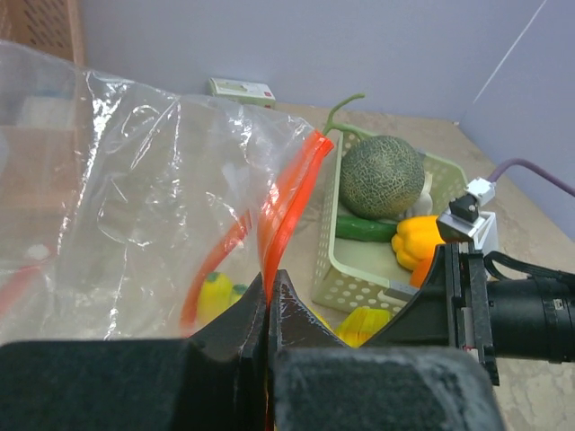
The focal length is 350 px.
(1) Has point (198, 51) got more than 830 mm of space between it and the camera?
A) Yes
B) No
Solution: B
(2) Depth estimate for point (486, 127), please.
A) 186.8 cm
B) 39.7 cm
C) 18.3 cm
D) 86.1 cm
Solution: D
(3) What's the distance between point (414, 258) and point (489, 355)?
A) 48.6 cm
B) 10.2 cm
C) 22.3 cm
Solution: C
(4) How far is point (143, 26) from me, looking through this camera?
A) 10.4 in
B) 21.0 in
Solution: B
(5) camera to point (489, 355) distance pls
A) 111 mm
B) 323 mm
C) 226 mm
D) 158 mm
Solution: C
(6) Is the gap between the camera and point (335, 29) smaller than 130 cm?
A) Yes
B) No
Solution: A
